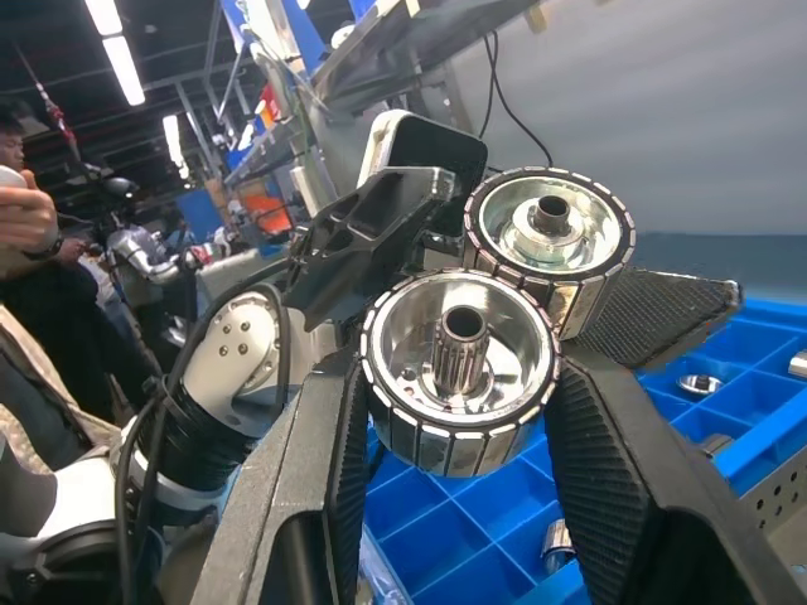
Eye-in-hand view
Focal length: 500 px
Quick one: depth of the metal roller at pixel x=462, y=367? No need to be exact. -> Depth: 81 millimetres.
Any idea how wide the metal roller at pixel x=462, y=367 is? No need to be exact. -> It measures about 32 millimetres.
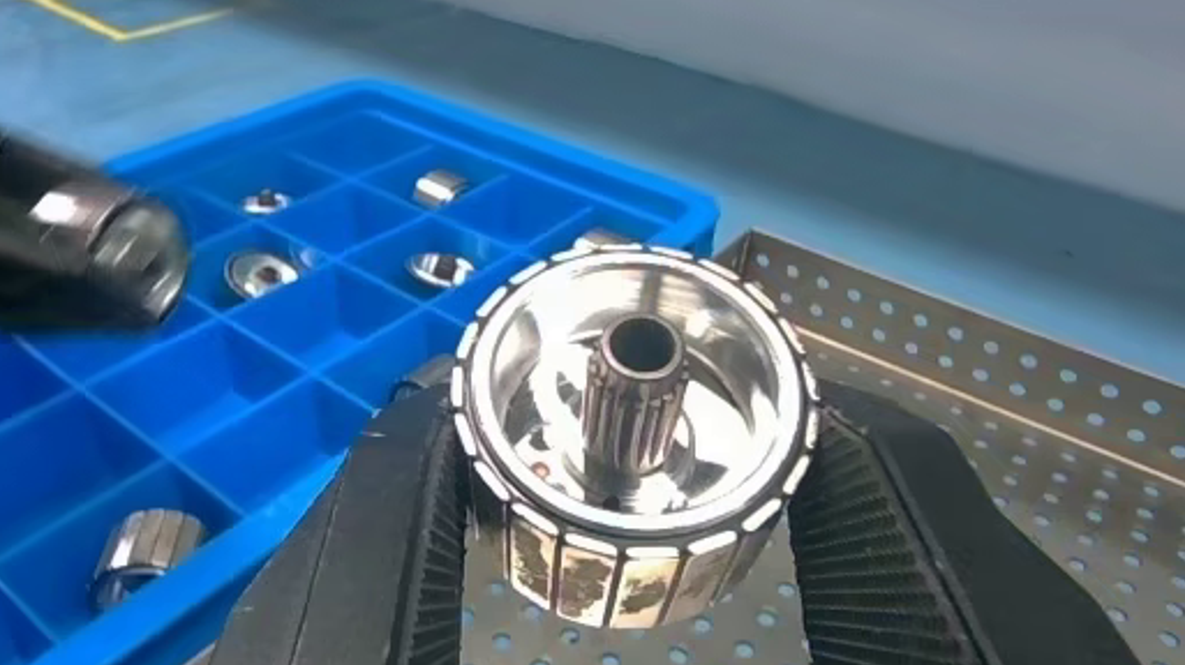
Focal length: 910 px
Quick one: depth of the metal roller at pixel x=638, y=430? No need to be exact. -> Depth: 83 millimetres.
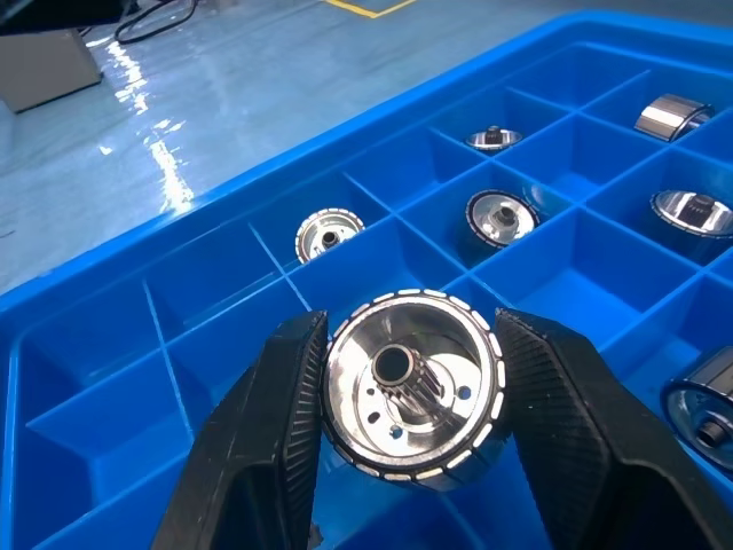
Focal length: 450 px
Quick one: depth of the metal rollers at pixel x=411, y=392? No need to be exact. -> Depth: 86 millimetres.
